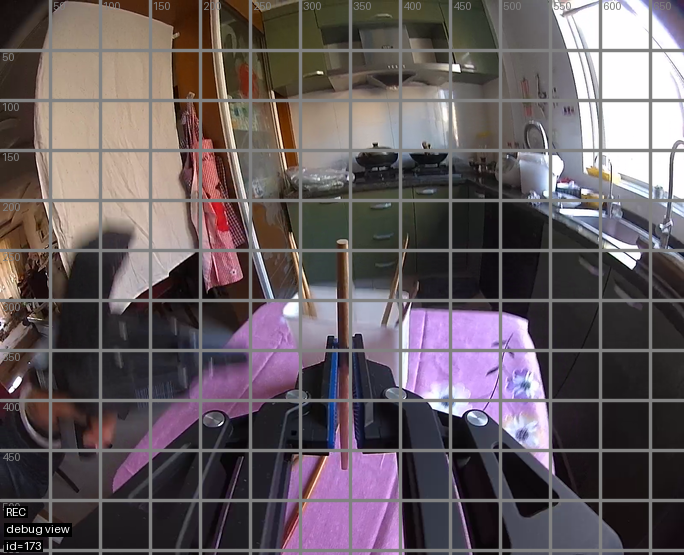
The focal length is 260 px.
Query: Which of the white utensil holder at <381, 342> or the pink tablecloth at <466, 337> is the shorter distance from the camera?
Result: white utensil holder
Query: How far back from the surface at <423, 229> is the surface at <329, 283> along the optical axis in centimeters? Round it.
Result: 31
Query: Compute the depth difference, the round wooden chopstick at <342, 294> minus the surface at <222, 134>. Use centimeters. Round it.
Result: -95
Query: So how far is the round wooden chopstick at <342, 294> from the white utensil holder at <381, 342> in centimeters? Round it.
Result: 17
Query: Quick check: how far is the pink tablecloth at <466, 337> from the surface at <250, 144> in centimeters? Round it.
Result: 146
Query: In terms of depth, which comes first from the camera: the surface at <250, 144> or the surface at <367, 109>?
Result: surface at <250, 144>
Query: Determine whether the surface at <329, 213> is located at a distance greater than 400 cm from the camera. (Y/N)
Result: N
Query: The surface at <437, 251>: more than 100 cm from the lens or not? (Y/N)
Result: Y
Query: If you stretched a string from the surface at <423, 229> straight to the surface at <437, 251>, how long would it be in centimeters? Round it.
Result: 21
